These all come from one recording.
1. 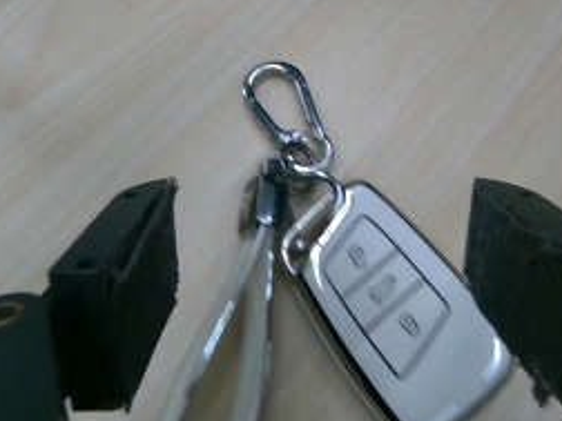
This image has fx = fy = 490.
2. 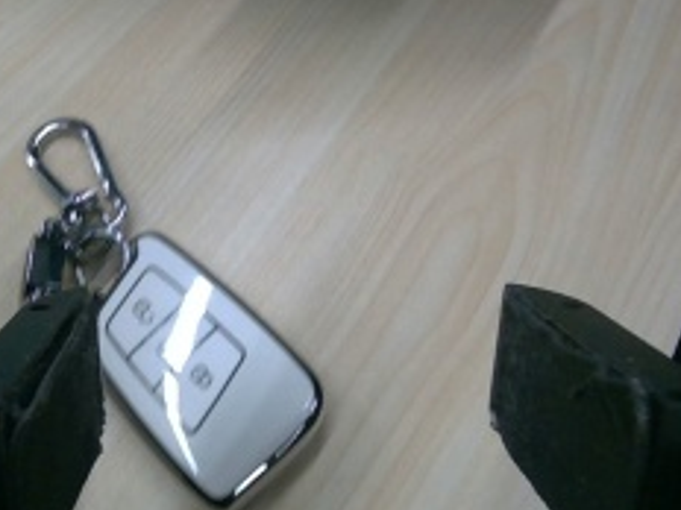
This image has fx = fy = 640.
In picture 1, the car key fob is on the right.
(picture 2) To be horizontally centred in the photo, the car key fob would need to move right.
